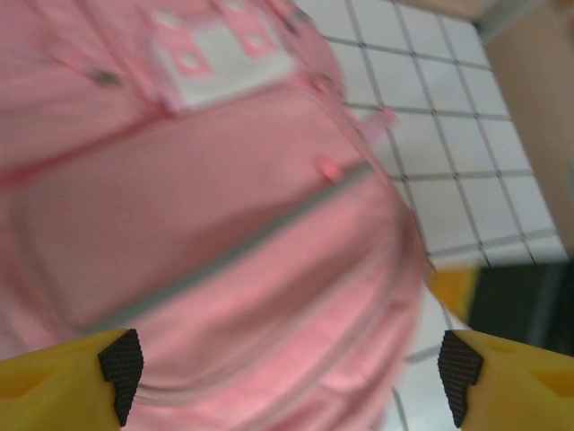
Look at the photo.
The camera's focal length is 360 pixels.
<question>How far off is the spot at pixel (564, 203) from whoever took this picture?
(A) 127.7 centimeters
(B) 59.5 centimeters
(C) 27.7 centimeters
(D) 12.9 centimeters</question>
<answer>(B) 59.5 centimeters</answer>
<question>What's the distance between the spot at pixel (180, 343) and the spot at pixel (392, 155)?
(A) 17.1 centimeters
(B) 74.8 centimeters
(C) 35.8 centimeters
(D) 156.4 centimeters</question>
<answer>(C) 35.8 centimeters</answer>
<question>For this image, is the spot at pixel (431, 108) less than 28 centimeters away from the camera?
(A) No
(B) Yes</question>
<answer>(A) No</answer>
